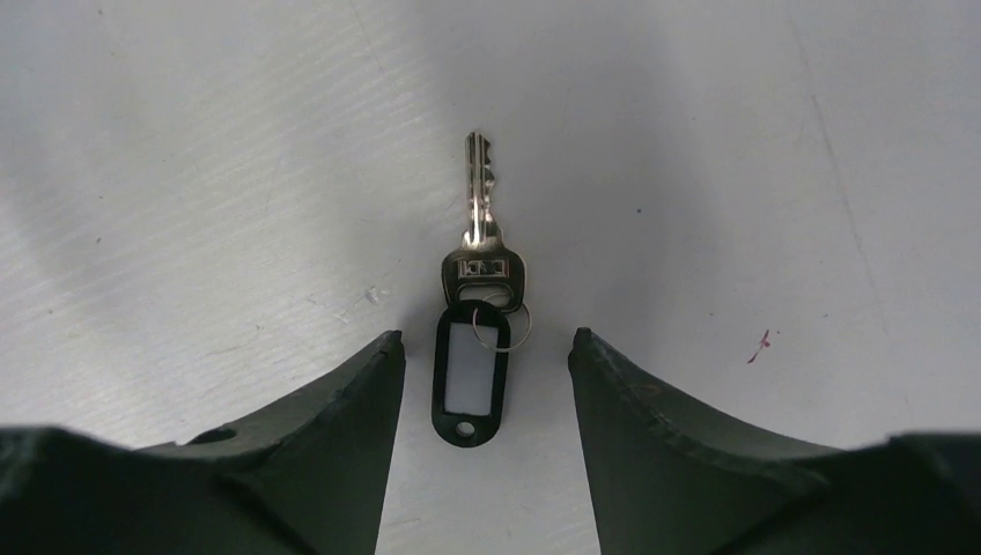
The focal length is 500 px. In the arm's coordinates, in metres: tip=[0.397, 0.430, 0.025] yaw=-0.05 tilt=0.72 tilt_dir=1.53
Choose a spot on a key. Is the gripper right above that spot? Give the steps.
Key: at (484, 248)
Going straight down, the gripper lands at: (487, 340)
Gap right in the picture ~ -0.001 m
Gap up in the picture ~ 0.028 m
Picture right, in the arm's axes = (cos(yaw), sin(yaw)) = (cos(-0.05), sin(-0.05)) = (0.999, -0.050)
Picture up, in the arm's axes = (-sin(yaw), cos(yaw)) = (0.050, 0.999)
Move = gap right * picture right + gap up * picture up = -0.001 * (0.999, -0.050) + 0.028 * (0.050, 0.999) = (0.000, 0.028) m
Target = tip + move = (0.397, 0.430) + (0.000, 0.028) = (0.397, 0.458) m
Distance to move = sqrt(0.000**2 + 0.028**2) = 0.028 m
Lined up (within 0.02 m)? 0.028 >= 0.02, so no
